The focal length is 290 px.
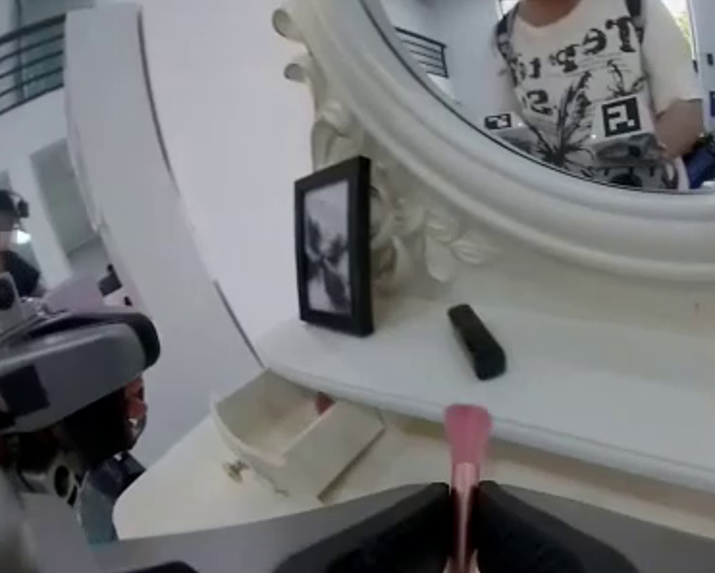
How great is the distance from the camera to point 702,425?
0.211 ft

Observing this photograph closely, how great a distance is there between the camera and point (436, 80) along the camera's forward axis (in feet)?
0.678

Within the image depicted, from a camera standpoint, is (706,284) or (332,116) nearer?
(706,284)

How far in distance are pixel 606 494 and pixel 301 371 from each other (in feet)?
0.875

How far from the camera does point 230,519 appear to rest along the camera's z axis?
0.240 meters

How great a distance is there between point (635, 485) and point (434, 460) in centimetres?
16.8

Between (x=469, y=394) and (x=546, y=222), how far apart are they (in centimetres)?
12.4

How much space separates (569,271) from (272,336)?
0.318m

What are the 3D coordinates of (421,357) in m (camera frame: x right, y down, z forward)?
(0.046, 0.054, 0.213)

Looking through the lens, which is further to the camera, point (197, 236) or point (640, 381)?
point (197, 236)

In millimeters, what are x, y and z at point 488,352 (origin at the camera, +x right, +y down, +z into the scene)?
(77, 39, 159)

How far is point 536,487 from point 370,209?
0.909 ft

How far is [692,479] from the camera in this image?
0.051 m

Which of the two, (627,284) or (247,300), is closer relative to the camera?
(627,284)

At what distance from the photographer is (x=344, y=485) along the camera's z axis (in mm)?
232

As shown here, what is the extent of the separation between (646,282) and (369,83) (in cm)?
25.7

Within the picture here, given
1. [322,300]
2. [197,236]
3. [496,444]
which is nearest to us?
[496,444]

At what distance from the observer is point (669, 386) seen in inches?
3.70

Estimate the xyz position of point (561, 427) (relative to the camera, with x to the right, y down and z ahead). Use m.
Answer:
(0.098, 0.070, 0.109)

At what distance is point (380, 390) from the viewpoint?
195mm

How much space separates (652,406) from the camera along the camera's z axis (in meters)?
0.091

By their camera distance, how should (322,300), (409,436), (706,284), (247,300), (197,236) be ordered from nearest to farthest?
(706,284)
(409,436)
(322,300)
(247,300)
(197,236)

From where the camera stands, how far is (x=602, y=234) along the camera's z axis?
13.7 cm
